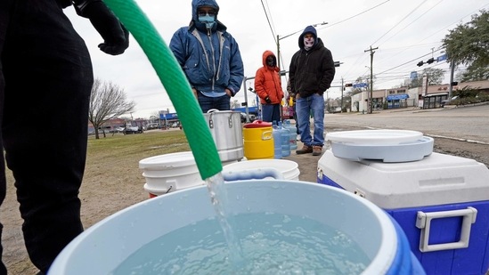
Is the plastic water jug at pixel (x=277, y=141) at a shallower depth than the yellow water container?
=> Nope
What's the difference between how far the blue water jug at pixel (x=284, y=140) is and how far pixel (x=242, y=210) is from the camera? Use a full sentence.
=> The range offset of the blue water jug at pixel (x=284, y=140) beyond pixel (x=242, y=210) is 221 cm.
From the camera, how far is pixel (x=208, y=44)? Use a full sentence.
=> The range from the camera to pixel (x=208, y=44) is 248 cm.
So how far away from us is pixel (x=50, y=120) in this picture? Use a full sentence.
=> The distance between the lens and pixel (x=50, y=120) is 99 cm.
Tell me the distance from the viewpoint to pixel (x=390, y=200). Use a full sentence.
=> Along the camera's viewing axis, pixel (x=390, y=200) is 102 cm out.
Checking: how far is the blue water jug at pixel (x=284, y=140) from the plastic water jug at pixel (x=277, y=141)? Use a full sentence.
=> The real-world distance between the blue water jug at pixel (x=284, y=140) and the plastic water jug at pixel (x=277, y=141) is approximately 19 cm.
